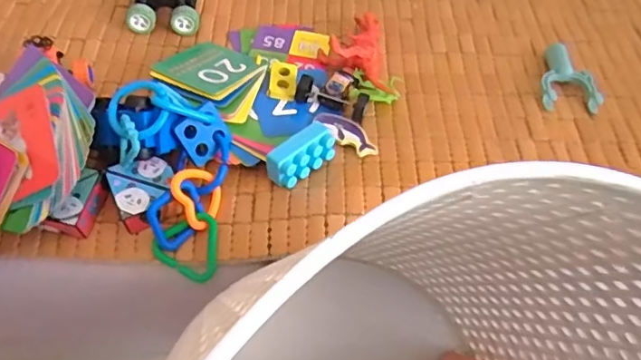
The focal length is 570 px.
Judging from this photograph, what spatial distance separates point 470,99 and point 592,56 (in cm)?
18.2

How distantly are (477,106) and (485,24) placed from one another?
15.1 centimetres

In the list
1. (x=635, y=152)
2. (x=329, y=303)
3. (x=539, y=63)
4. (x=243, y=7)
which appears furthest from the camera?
(x=243, y=7)

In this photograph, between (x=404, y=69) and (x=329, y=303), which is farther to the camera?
(x=404, y=69)

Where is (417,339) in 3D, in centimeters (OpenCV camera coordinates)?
(10.7, 17.5, 62.2)

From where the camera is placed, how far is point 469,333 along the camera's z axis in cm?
51.0

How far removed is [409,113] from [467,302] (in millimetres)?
216

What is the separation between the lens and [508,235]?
319 millimetres

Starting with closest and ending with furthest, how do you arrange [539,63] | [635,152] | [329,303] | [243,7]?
1. [329,303]
2. [635,152]
3. [539,63]
4. [243,7]

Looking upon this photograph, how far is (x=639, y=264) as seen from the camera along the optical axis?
284mm

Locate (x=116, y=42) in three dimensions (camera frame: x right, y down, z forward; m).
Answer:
(-0.243, -0.164, 0.672)

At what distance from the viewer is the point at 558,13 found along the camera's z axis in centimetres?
73.0

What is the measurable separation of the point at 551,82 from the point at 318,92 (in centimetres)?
25.4

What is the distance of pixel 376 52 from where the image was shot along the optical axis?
646mm

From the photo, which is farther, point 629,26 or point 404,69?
point 629,26

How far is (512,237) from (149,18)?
1.688 ft

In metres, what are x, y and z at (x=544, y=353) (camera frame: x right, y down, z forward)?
(0.170, 0.131, 0.431)

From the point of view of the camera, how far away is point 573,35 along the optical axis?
2.294 ft

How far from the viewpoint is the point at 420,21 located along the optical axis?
705mm

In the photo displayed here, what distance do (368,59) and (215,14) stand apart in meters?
0.209

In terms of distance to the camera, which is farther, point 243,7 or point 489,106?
point 243,7

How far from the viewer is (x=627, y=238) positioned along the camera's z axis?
26.8cm

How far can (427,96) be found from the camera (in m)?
0.615
